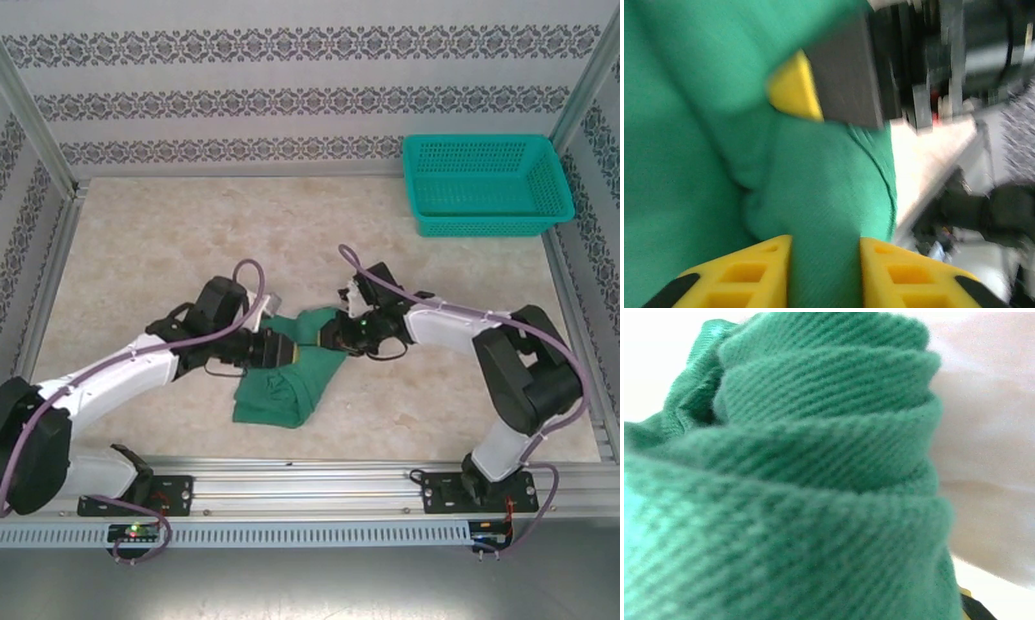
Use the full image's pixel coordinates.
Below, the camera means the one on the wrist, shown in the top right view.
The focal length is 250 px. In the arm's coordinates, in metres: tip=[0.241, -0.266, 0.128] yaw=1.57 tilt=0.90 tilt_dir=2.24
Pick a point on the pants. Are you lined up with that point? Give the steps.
Pants: pixel (701, 160)
Going straight down, the gripper lands at: (827, 248)
Error right in the picture ≈ -0.013 m
Error up in the picture ≈ 0.034 m
Picture right, in the arm's axes = (cos(yaw), sin(yaw)) = (cos(1.57), sin(1.57)) = (0.001, 1.000)
Picture up, in the arm's axes = (-sin(yaw), cos(yaw)) = (-1.000, 0.001)
Move = error right * picture right + error up * picture up = -0.013 * (0.001, 1.000) + 0.034 * (-1.000, 0.001) = (-0.034, -0.013) m
New position = tip + move = (0.241, -0.266) + (-0.034, -0.013) = (0.207, -0.279) m
Length of the move = sqrt((-0.034)^2 + (-0.013)^2) = 0.036 m
Lined up (within 0.02 m)? 0.036 >= 0.02, so no
